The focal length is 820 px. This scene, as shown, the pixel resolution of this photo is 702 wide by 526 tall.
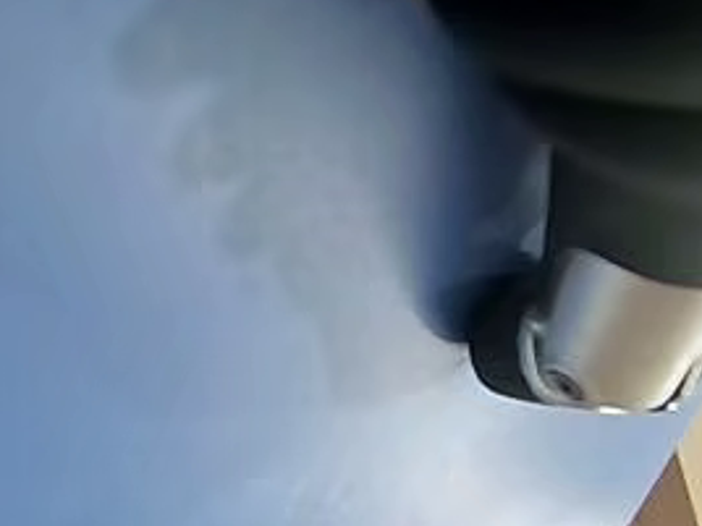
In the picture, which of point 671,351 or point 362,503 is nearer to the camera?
point 671,351

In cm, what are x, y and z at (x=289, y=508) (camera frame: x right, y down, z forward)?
(-0.9, 3.4, 11.2)

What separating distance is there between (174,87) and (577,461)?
0.112 m

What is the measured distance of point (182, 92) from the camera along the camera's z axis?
0.233ft

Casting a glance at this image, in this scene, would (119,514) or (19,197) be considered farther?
(119,514)

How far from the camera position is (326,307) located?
9.5 centimetres

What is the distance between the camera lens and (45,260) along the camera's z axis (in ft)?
0.233

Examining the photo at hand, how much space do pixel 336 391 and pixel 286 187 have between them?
33 mm

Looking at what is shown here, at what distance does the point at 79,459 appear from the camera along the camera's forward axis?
0.278 feet

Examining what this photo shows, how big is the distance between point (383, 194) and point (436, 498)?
6.3cm

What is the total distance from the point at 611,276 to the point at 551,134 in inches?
0.64

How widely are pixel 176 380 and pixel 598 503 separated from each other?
111 millimetres

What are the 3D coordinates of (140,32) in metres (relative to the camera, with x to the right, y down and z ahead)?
(-0.017, -0.019, 0.066)

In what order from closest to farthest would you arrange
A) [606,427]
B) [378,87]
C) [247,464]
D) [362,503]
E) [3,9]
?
[3,9] < [378,87] < [247,464] < [362,503] < [606,427]

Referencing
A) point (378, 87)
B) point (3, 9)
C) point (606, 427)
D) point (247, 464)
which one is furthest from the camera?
point (606, 427)

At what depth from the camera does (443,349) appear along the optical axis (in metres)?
0.111

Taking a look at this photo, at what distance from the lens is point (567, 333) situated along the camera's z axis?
3.67 inches

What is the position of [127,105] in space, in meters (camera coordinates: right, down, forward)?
(-0.019, -0.013, 0.069)

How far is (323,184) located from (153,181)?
19mm

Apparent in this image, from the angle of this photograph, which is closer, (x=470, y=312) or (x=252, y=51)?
(x=252, y=51)

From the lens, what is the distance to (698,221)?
0.247ft

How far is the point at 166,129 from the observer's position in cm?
7.2

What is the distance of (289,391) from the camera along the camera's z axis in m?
0.099
